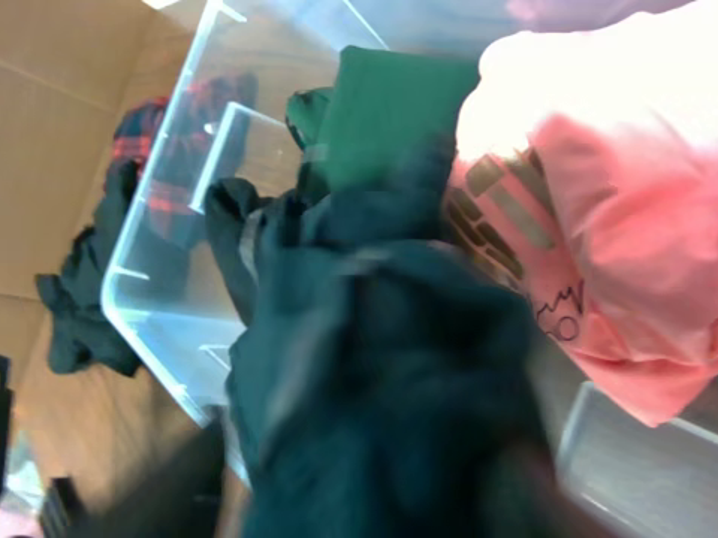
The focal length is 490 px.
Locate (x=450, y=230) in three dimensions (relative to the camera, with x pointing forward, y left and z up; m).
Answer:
(0.275, -0.052, 0.022)

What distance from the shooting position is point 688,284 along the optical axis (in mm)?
172

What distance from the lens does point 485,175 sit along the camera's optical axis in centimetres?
25.8

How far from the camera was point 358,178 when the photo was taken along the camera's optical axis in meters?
0.310

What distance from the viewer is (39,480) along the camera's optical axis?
0.721m

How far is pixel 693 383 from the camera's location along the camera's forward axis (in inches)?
7.33

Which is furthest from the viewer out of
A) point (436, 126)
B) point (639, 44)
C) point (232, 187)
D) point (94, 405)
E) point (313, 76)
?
point (94, 405)

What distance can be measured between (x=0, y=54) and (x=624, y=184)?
96.1 cm

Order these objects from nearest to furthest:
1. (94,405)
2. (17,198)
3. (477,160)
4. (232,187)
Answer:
(477,160) → (232,187) → (94,405) → (17,198)

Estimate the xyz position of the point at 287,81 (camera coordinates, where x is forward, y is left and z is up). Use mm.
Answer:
(384, 57, 150)

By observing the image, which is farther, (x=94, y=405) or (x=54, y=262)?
(x=54, y=262)

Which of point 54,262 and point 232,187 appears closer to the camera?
point 232,187

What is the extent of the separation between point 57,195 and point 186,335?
2.365ft

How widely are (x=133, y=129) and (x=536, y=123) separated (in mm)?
602

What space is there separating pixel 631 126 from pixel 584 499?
171mm

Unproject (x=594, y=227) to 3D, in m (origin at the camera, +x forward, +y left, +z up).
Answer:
(0.199, -0.096, 0.017)

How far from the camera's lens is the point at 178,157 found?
358 millimetres

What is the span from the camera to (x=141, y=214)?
1.158 ft

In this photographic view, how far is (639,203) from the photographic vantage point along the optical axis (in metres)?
0.191

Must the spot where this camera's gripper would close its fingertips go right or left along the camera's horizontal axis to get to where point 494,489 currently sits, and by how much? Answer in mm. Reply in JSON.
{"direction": "right", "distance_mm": 22}

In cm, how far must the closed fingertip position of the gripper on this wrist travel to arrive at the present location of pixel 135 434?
54.7

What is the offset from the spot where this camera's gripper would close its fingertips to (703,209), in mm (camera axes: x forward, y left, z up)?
(81, -126, 56)

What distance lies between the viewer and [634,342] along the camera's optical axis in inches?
7.38

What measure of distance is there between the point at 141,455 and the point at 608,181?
53.3 cm

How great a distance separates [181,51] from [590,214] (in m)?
0.730

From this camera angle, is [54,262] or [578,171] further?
[54,262]

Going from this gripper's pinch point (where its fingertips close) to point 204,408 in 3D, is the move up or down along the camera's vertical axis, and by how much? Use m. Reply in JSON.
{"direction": "down", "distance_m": 0.036}
